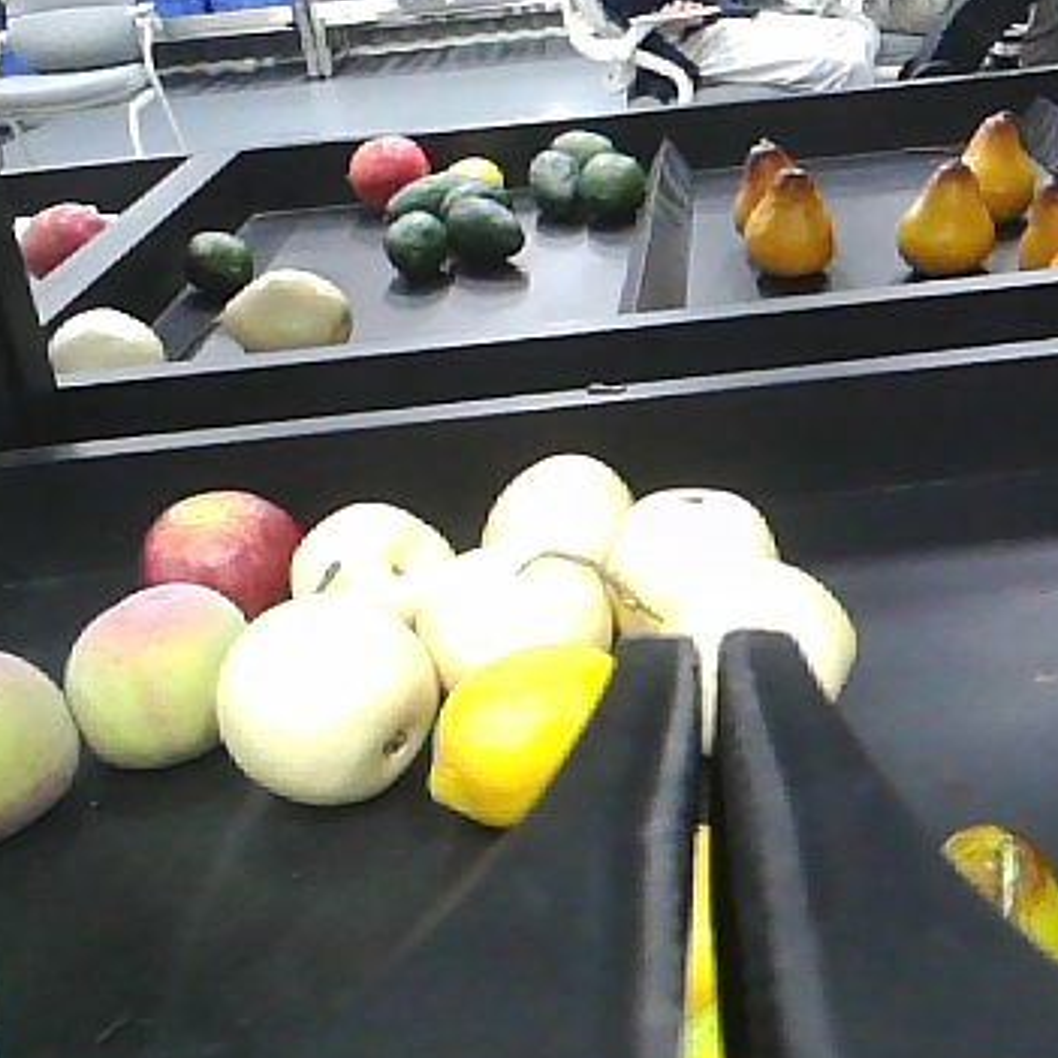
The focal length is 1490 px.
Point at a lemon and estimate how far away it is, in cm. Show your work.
Pixel: (510, 718)
Opposite edges: (457, 810), (555, 647)
Apparent span = √((555 − 457)² + (810 − 647)²) = 190 px
Actual span ≈ 7.0 cm
Distance from the camera = focal length × actual span / apparent span = 1490 × 7.0 / 190 = 54.9 cm
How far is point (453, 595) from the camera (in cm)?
63.7
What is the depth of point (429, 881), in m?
0.56
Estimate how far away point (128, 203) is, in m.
1.58
